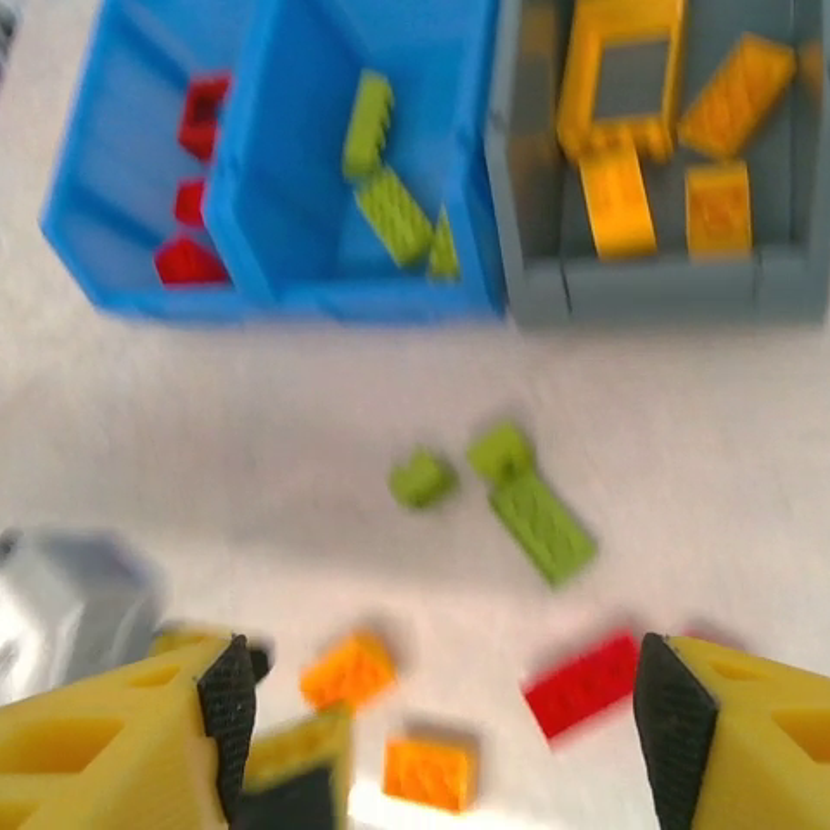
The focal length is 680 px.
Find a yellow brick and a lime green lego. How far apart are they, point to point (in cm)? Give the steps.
Yellow brick: at (744, 90), depth ≈ 37.3 cm
Lime green lego: at (367, 128), depth ≈ 45.9 cm
Difference in the image plane ≈ 21.7 cm
Depth difference = 45.9 - 37.3 = 8.6 cm
Total distance = √(difference in the image plane² + depth difference²) = √(21.7² + 8.6²) = 23.3 cm
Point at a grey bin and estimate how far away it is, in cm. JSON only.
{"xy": [561, 284], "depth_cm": 35.1}
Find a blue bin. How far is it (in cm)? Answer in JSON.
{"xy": [298, 249], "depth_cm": 43.6}
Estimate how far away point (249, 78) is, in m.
0.399
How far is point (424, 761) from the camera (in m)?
0.366
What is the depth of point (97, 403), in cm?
55.0
